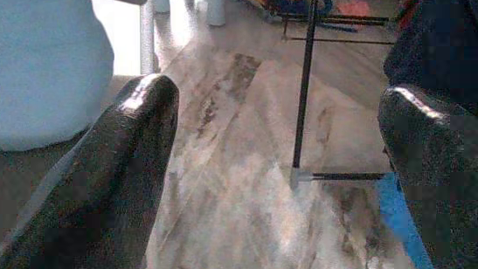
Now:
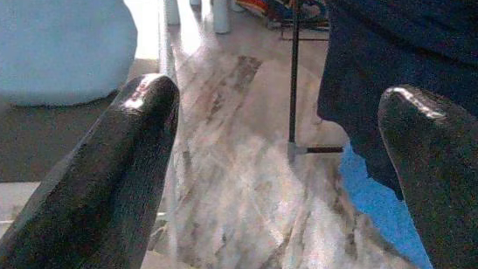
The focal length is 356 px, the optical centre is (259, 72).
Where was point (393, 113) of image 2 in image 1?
on the gripper
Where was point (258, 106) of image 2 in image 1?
[256, 118]
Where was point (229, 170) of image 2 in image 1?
[222, 198]
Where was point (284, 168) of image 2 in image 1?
[286, 197]
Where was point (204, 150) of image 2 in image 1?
[193, 171]
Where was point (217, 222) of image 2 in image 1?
[207, 265]
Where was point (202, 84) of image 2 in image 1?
[193, 87]
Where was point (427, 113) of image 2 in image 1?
on the gripper
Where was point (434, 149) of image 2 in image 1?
on the gripper
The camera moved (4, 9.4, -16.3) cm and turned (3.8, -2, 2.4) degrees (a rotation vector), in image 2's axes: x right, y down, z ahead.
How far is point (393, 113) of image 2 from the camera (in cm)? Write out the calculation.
Same point in image 1: it moves with the camera, so can't triangulate
Depth ≈ 9.6 cm
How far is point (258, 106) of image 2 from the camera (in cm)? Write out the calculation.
Same point in image 1: (256, 118)
Lens distortion: small
With the camera's turn undone = (256, 118) rotated by (-3.8, 2, -2.4) degrees = (271, 142)
Disparity in y = 142 - 106 = 36 px
Pixels from centre = 142 - 72 = 70 px
Depth = (focal length · move down - pixels from centre · move ahead) / disparity = (356 · 9.4 - 70 · (-16.3)) / 36 = (3346.4 - (-1141)) / 36 = 4487.4 / 36 = 124.6 cm
